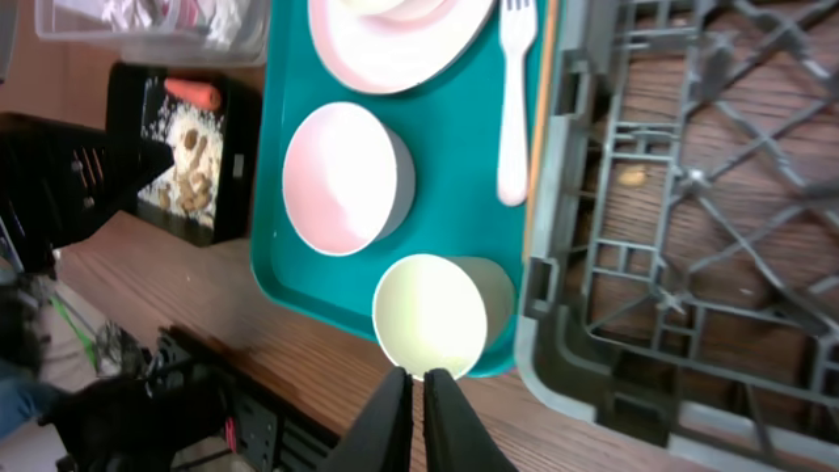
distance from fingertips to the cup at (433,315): 17cm
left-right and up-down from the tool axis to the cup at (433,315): 1cm to the right / 8cm down
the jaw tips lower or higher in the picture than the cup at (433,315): lower
